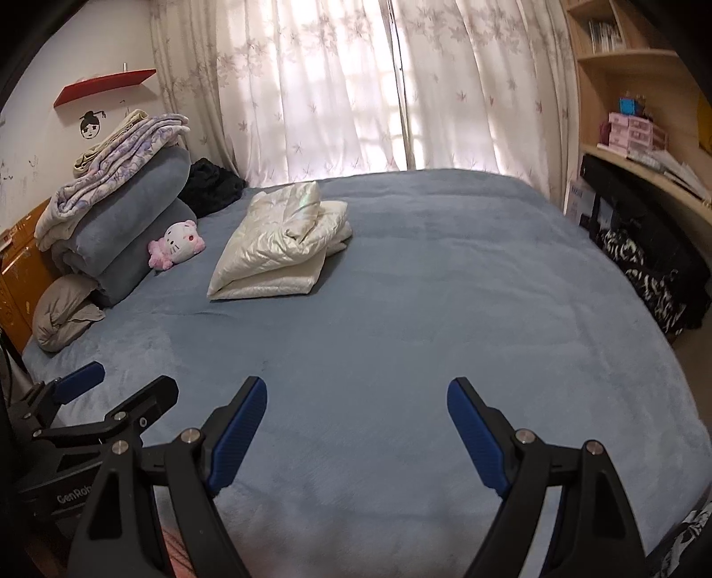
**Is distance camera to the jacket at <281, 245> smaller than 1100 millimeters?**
Yep.

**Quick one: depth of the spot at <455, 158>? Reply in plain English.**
Estimated at 1156 millimeters.

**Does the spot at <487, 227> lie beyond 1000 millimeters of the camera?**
Nope.

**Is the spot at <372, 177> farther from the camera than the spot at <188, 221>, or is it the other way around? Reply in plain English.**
The spot at <372, 177> is deeper.

